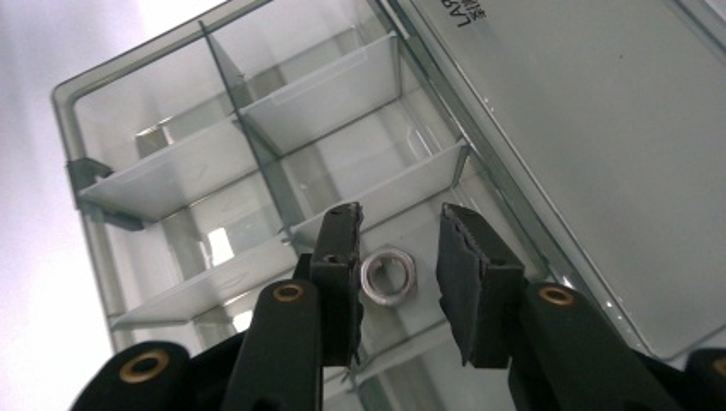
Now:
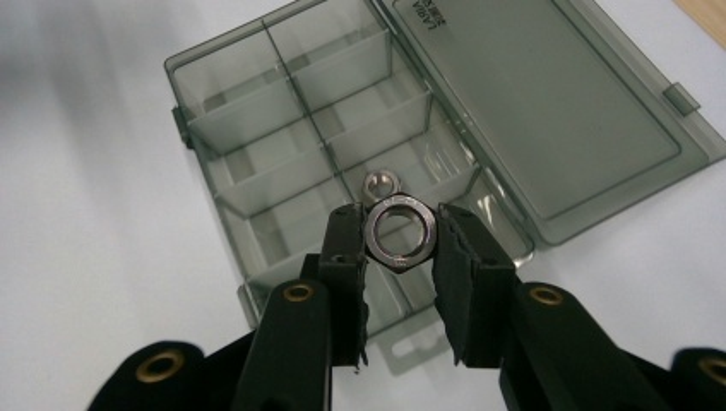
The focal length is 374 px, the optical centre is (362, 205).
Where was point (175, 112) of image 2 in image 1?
[68, 170]
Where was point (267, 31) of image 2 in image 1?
[213, 37]
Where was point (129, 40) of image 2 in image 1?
[44, 47]
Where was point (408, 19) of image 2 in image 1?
[427, 11]
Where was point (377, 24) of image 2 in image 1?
[379, 22]
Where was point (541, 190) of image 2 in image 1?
[641, 287]
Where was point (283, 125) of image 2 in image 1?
[246, 174]
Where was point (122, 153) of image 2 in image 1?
[26, 211]
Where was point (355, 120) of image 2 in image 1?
[348, 166]
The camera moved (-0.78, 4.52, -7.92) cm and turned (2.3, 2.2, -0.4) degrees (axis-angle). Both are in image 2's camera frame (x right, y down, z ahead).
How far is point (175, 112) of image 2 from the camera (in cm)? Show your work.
Match in image 1: (68, 170)
Lens distortion: small
Corrected for the turn = (68, 170) rotated by (-2.3, -2.2, 0.4) degrees = (45, 182)
Parallax in x = 45 - 175 = -130 px
Pixels from centre = 45 - 362 = -317 px
Depth = (focal length * move right - pixels from centre * move ahead) / parallax = (374 * (-0.78) - (-317) * (-7.92)) / (-130) = (-291.72 - 2510.64) / (-130) = -2802.36 / (-130) = 21.6 cm
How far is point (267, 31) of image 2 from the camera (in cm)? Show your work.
Match in image 1: (213, 37)
Lens distortion: small
Corrected for the turn = (213, 37) rotated by (-2.3, -2.2, 0.4) degrees = (200, 51)
Parallax in x = 200 - 267 = -67 px
Pixels from centre = 200 - 362 = -162 px
Depth = (focal length * move right - pixels from centre * move ahead) / parallax = (374 * (-0.78) - (-162) * (-7.92)) / (-67) = (-291.72 - 1283.04) / (-67) = -1574.76 / (-67) = 23.5 cm
